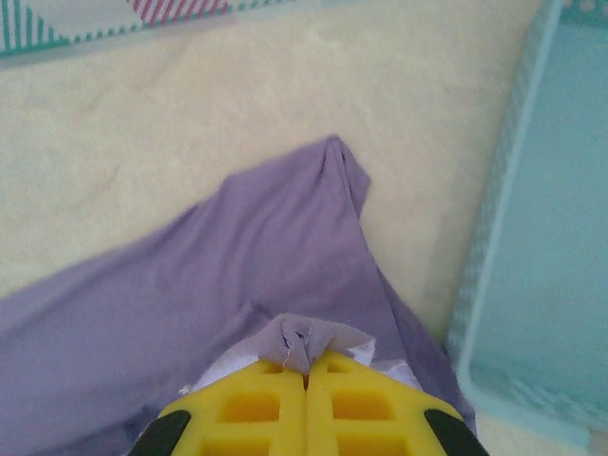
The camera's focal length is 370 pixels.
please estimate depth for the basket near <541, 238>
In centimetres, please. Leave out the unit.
26.8
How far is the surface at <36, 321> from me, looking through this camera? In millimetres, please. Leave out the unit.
323
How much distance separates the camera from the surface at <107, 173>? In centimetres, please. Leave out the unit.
33.5
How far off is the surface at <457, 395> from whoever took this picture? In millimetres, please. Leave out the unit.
254
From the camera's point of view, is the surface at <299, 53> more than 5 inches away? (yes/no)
yes
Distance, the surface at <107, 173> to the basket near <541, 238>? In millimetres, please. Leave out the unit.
360
